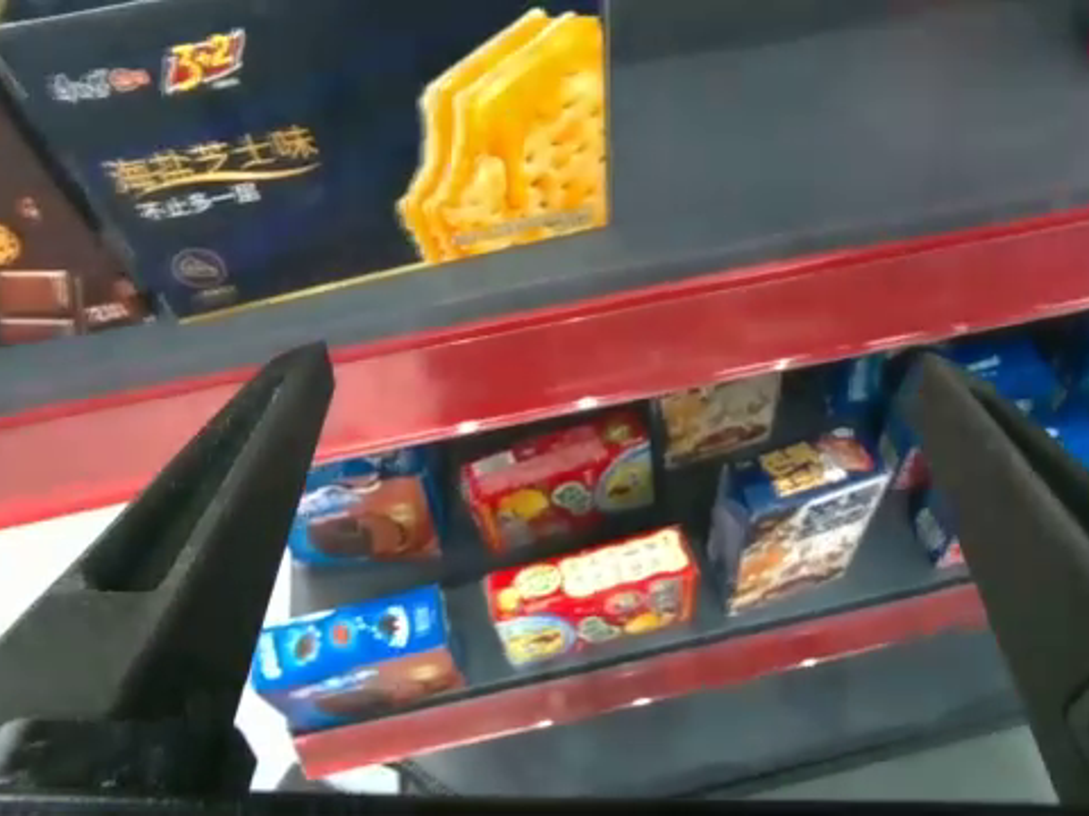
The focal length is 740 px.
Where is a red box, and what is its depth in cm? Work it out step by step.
Position in the image: (584, 599)
Opposite edges: (495, 622), (697, 570)
Span in pixels = sqrt((697 - 495)^2 + (622 - 570)^2) = 209 px
Real span: about 14.8 cm
Depth = focal length * real span / span in pixels = 740 * 14.8 / 209 = 52.4 cm
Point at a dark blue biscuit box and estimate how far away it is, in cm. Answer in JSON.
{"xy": [350, 660], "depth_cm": 50.1}
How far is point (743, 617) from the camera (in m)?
0.58
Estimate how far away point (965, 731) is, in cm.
97.2
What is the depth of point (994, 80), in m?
0.31
